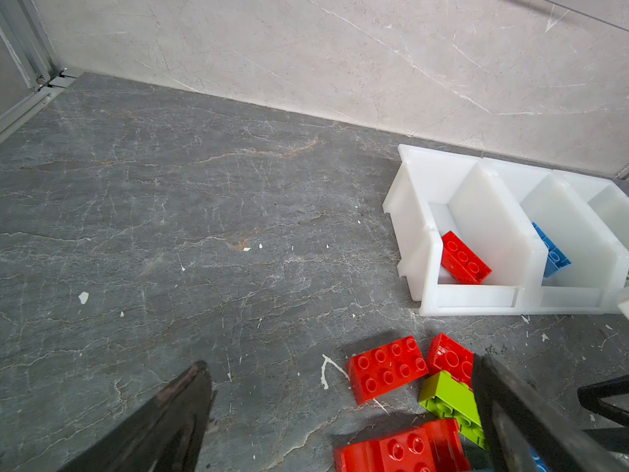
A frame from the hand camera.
To touch the blue two-by-four studded plastic brick at (x=557, y=262) and then the lime green lego at (x=445, y=398), should the gripper travel to the right or left?
left

If this photo were flipped left-to-right, would the blue two-by-four studded plastic brick at (x=557, y=262) appear to the left or right of the lime green lego at (x=445, y=398)?
left

If a fog effect that thickens with distance were added to this image, which of the blue two-by-four studded plastic brick at (x=557, y=262) or the lime green lego at (x=445, y=398) would look more washed out?
the blue two-by-four studded plastic brick

Zoomed in at the top of this image and scrolling down, which of the lime green lego at (x=445, y=398) or the blue two-by-four studded plastic brick at (x=557, y=262) comes into view first?
the blue two-by-four studded plastic brick

